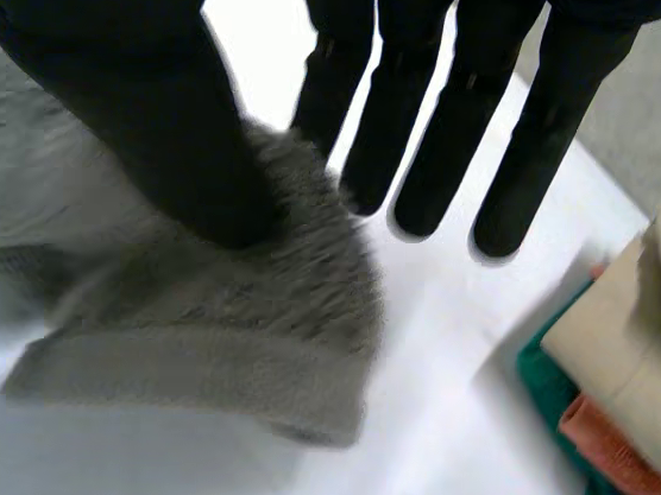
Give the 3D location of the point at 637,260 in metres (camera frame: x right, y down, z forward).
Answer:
(0.145, 0.006, 0.215)

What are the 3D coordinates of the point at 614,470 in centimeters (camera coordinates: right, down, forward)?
(13.5, 10.6, 21.4)

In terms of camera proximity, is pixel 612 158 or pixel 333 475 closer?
pixel 333 475

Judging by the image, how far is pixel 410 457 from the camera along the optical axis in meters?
0.204

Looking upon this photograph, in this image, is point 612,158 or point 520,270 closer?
point 520,270

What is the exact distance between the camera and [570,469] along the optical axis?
0.813ft

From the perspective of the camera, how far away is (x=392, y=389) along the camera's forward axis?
0.219 m

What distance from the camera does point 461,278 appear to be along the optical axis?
0.289 meters

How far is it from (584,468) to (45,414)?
259mm

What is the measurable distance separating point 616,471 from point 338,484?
0.137 m

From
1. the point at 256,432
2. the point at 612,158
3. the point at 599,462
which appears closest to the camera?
the point at 256,432

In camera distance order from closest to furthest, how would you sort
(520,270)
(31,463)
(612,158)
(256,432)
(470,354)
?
(31,463)
(256,432)
(470,354)
(520,270)
(612,158)

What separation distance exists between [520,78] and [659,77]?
0.470 ft

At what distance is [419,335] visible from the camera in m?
0.245

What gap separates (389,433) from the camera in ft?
0.672

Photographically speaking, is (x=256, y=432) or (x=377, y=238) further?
(x=377, y=238)

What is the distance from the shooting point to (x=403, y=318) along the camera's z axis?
24.6 cm

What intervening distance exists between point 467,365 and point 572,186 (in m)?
0.300

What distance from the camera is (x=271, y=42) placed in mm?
320

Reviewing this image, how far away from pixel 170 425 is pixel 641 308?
0.631ft

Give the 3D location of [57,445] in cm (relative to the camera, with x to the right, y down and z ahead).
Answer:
(-8.5, 6.2, 14.5)

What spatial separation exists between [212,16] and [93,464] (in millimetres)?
266

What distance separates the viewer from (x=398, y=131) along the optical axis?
5.38 inches
